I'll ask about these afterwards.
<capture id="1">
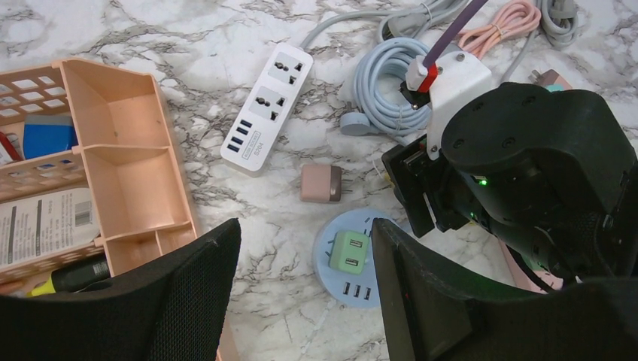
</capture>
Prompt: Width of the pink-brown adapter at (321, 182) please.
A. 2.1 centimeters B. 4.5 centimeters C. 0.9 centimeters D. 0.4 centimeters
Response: B. 4.5 centimeters

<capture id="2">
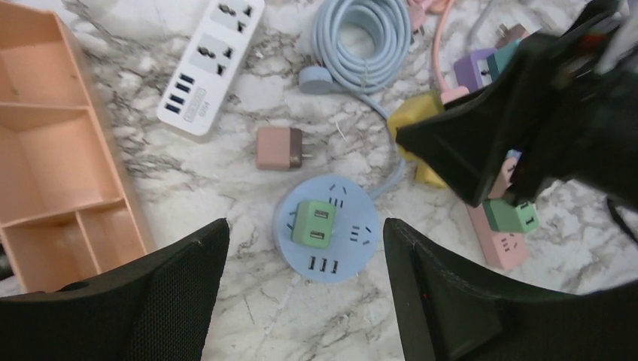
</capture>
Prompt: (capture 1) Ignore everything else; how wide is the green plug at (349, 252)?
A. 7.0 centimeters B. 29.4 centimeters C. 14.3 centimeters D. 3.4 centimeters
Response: D. 3.4 centimeters

